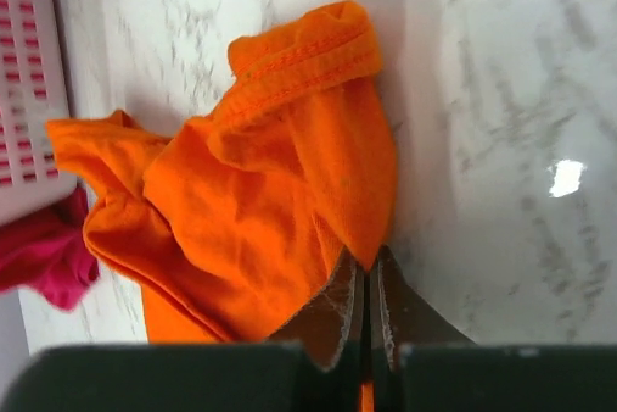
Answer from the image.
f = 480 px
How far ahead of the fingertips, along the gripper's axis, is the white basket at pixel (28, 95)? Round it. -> 16 centimetres
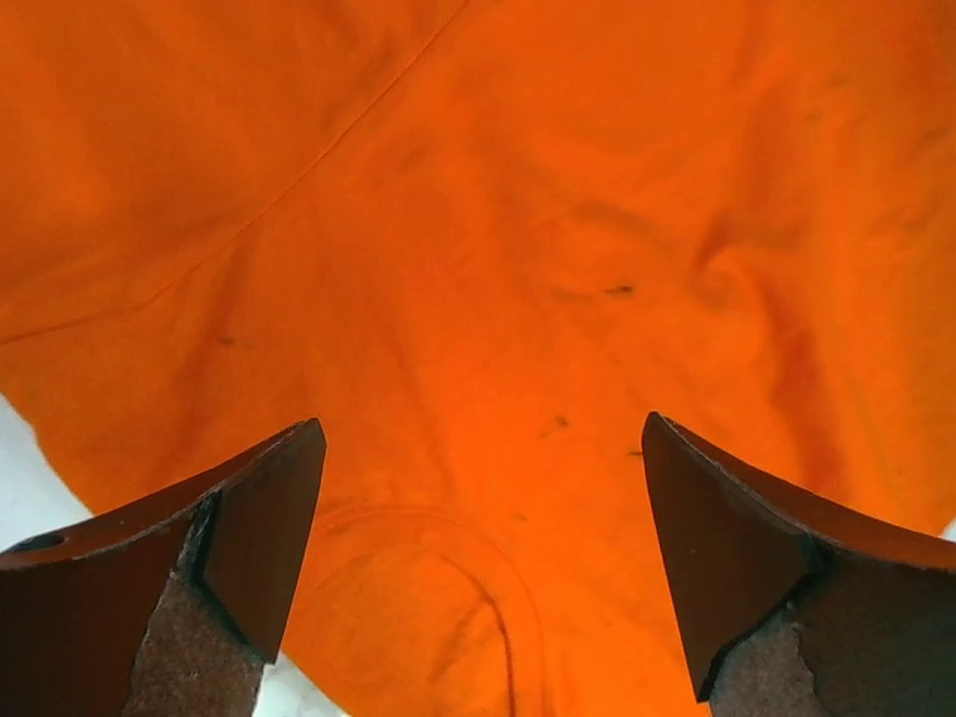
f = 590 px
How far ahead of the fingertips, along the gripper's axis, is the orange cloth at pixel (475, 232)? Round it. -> 9 centimetres
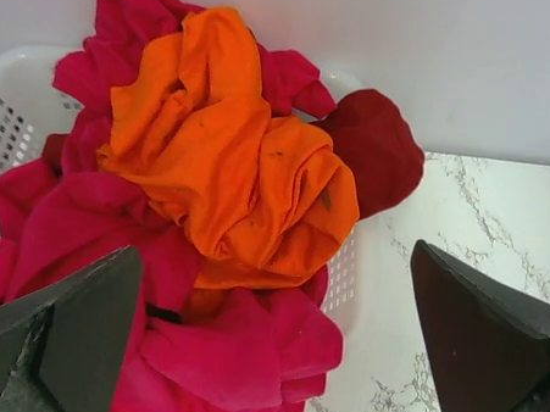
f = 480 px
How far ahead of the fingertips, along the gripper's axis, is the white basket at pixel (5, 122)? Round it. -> 24 centimetres
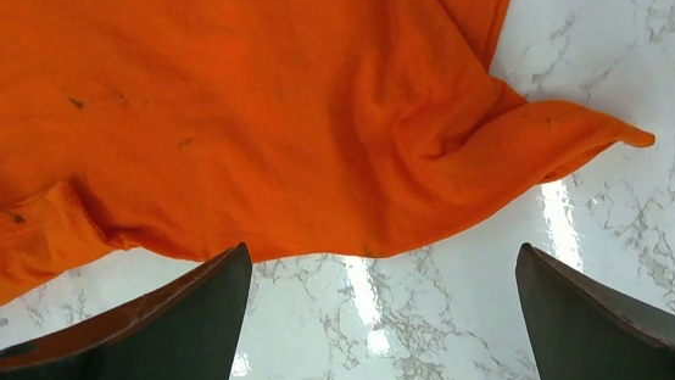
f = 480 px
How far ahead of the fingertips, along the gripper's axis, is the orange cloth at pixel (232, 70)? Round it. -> 17 centimetres
